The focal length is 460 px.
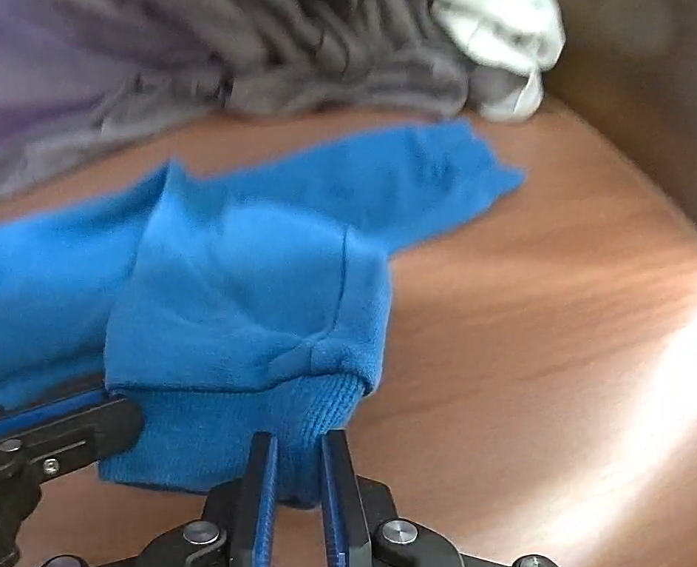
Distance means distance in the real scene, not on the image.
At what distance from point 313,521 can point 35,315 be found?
0.625ft

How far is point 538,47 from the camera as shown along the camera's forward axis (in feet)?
0.96

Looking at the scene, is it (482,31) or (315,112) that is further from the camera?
(315,112)

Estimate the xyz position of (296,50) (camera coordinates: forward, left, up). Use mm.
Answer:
(355, 40, 202)

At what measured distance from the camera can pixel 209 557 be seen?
0.207ft

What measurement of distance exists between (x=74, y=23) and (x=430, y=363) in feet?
1.38

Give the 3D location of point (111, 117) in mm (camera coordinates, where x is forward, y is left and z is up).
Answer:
(404, 240, 179)

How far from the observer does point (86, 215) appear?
0.28 m

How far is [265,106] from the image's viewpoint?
15.08 inches

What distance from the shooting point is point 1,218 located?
37.8 centimetres

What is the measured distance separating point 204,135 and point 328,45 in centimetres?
14.3

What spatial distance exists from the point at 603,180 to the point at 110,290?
0.32 m

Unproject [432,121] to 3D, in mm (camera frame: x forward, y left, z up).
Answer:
(345, -69, 130)

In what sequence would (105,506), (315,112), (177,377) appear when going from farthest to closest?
(315,112), (105,506), (177,377)

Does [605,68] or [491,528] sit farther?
[605,68]

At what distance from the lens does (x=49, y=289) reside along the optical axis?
0.23 metres

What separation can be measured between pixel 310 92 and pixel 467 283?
0.24m

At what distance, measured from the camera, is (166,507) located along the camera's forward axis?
153mm

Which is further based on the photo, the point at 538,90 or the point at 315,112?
the point at 315,112

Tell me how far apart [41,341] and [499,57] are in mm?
355

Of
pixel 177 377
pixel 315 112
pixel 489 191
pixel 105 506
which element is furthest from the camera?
pixel 315 112

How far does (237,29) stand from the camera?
32.8cm

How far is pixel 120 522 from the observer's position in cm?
15.0
